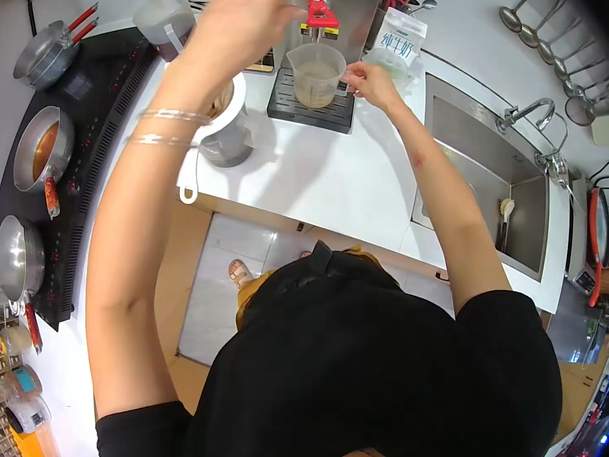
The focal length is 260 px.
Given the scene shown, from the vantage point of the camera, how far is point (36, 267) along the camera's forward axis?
33.3 centimetres

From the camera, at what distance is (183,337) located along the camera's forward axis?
1.19 meters

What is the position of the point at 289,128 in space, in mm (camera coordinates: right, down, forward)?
(-28, -220, 533)

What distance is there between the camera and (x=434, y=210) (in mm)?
336

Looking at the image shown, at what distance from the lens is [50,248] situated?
0.38m

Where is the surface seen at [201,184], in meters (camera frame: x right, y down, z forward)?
(-0.212, -0.096, 0.500)

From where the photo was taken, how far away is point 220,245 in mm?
1265

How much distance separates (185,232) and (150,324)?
1.04 m

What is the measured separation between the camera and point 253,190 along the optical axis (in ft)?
1.69

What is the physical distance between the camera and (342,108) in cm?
51.0

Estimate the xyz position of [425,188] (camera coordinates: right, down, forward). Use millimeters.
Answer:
(184, -61, 350)

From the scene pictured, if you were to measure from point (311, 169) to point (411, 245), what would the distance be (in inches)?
10.85

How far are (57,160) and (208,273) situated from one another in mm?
972

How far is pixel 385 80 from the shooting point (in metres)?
0.35

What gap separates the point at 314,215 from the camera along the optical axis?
0.52 meters

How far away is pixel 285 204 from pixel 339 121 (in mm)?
213

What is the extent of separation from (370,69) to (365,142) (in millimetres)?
197
